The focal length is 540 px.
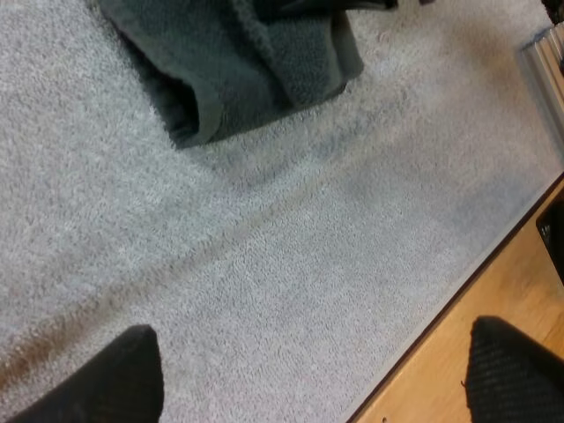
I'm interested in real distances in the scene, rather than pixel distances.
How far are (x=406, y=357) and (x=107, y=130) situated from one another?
0.798 feet

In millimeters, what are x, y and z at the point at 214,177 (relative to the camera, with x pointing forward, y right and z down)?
(309, -45, -25)

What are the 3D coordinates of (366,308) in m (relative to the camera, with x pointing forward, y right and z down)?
(0.358, 0.049, 0.058)

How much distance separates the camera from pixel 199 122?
0.295 m

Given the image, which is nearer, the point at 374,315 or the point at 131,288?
the point at 131,288

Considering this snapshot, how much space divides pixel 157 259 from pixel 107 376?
214mm

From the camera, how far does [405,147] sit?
15.94 inches

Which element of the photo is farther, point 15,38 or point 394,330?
point 394,330

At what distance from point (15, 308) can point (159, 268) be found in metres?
0.069

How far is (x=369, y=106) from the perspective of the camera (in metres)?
0.390

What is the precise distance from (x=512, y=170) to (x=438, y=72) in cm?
11.4

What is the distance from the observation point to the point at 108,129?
0.278 m

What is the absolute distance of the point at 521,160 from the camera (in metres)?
0.488

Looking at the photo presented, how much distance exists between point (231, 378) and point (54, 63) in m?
0.187

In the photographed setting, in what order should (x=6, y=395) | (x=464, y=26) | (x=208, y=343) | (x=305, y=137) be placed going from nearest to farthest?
(x=6, y=395)
(x=208, y=343)
(x=305, y=137)
(x=464, y=26)

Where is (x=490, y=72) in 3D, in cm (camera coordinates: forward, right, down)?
(48.3, 17.6, -13.3)

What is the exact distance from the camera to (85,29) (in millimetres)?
279

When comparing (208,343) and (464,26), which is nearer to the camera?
(208,343)

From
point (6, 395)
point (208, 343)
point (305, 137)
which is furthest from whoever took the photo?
point (305, 137)

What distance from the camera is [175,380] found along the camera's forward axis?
0.278 metres

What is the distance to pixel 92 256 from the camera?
26.4 cm

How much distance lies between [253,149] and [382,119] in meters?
0.117

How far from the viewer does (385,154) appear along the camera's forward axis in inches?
15.40
